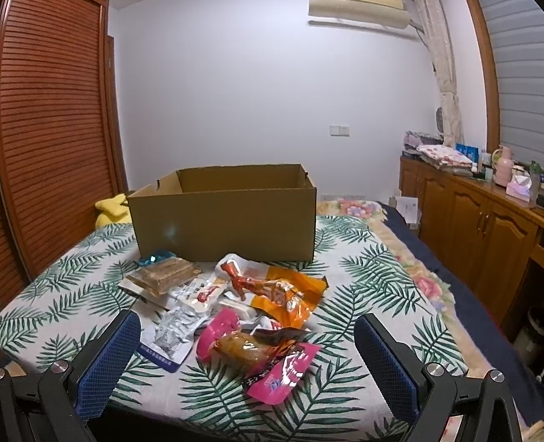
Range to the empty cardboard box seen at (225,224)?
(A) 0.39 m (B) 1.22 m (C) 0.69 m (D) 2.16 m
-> A
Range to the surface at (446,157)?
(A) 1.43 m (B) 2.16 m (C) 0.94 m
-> A
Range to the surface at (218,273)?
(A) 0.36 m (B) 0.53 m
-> A
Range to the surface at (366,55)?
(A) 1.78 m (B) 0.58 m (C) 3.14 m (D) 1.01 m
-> A
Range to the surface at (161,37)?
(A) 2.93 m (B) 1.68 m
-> B
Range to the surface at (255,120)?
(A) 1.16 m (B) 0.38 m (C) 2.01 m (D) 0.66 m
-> C
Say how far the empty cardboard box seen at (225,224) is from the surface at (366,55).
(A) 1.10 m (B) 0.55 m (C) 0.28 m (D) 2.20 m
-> D
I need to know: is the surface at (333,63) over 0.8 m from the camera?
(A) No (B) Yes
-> B
